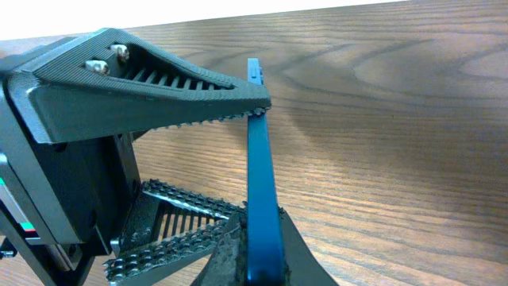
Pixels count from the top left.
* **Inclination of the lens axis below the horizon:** 65 deg
